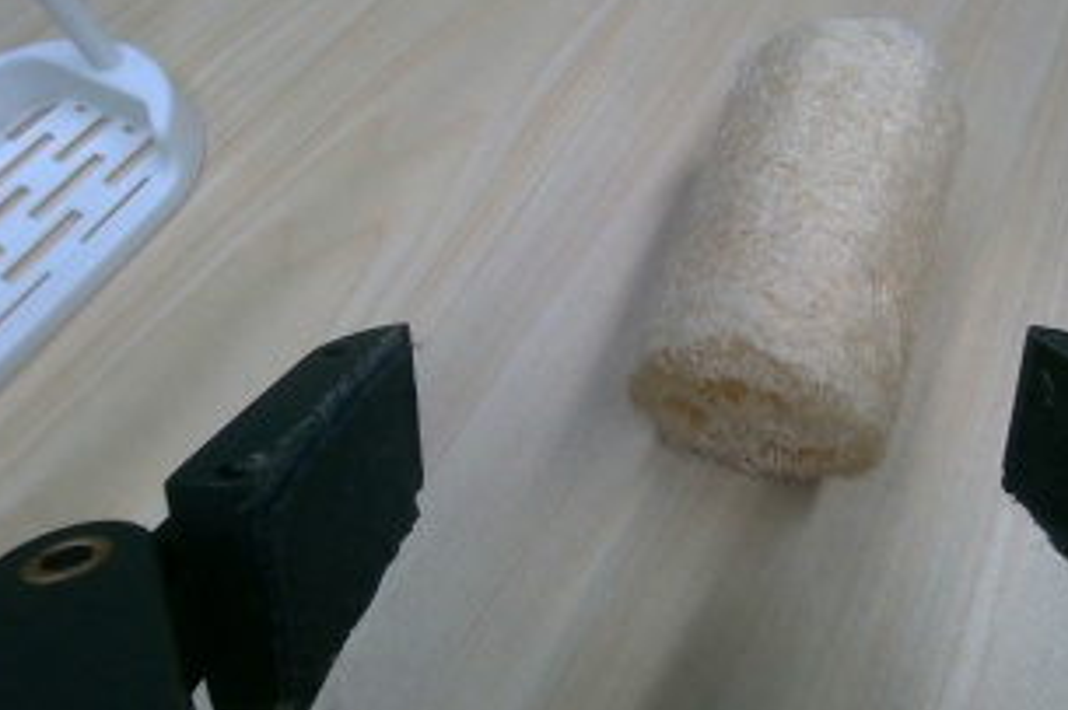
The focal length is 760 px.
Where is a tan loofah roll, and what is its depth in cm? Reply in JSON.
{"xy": [807, 250], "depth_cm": 12.3}
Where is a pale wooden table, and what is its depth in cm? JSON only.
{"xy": [432, 124], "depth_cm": 20.3}
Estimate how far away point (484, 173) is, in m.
0.194
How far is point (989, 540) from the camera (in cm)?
14.8
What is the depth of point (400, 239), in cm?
18.4
